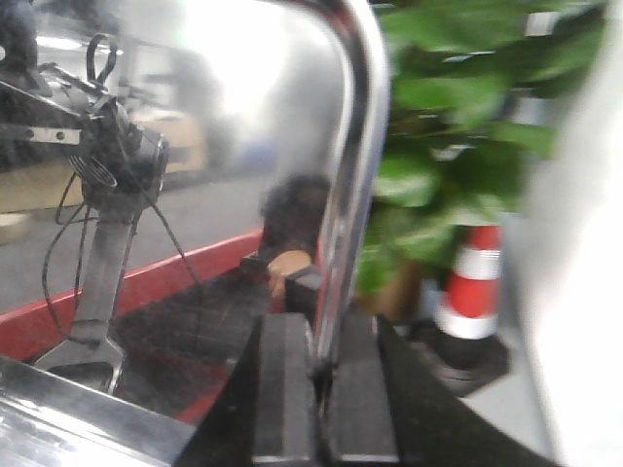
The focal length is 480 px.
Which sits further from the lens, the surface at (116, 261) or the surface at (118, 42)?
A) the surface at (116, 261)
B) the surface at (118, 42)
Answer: A) the surface at (116, 261)
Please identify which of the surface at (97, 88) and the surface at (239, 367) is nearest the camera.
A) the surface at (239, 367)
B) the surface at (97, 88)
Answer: A) the surface at (239, 367)
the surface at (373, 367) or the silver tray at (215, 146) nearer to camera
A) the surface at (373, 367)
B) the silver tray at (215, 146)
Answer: A) the surface at (373, 367)
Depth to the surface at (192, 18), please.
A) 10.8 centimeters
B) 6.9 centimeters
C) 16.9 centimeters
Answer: C) 16.9 centimeters
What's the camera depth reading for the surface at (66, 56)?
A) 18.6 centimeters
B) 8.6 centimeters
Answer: A) 18.6 centimeters
